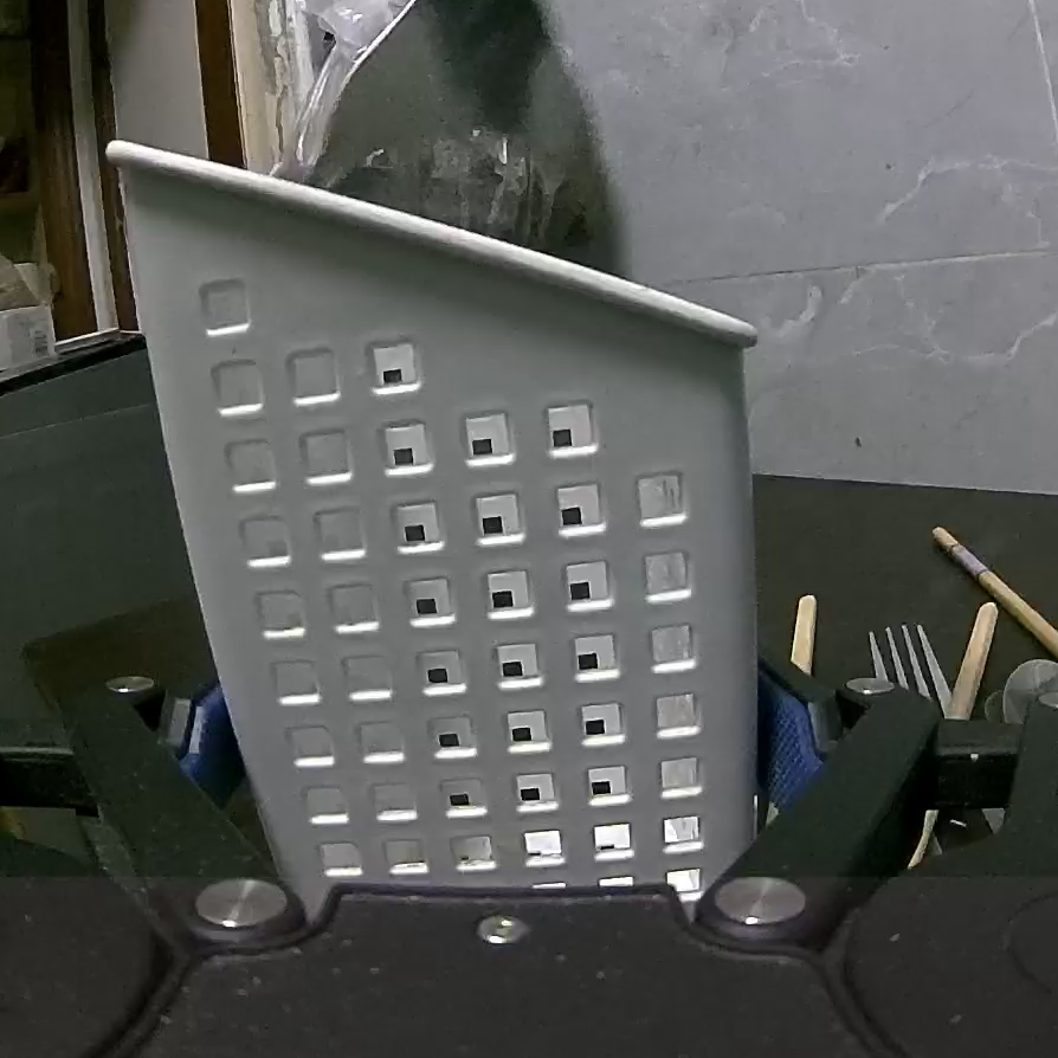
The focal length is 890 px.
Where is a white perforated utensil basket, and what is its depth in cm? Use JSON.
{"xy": [463, 469], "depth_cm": 10.8}
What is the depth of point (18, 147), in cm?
167.7
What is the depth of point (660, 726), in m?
0.113
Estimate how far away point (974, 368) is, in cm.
48.1
